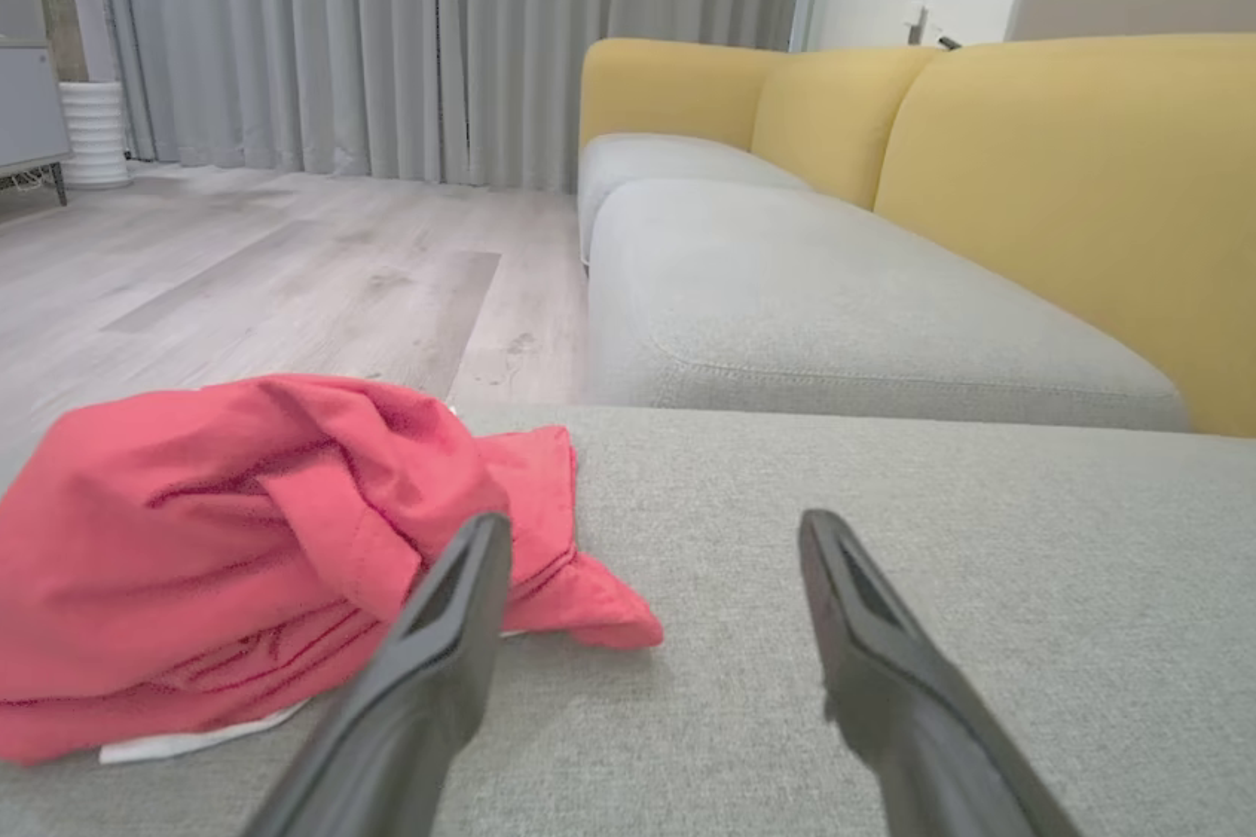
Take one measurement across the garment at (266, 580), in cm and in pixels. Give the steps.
Real size ~ 9.2 cm
Edges: (221, 383), (296, 710)
Apparent size = sqrt((296 - 221)**2 + (710 - 383)**2) = 335 px
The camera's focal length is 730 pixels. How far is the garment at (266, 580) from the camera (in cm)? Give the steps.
Distance = focal length * real size / apparent size = 730 * 9.2 / 335 = 20.0 cm
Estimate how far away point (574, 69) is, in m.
3.26
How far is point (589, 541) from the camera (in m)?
0.29
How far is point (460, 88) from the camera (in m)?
3.25
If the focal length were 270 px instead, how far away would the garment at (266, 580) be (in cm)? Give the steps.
Distance = focal length * real size / apparent size = 270 * 9.2 / 335 = 7.4 cm
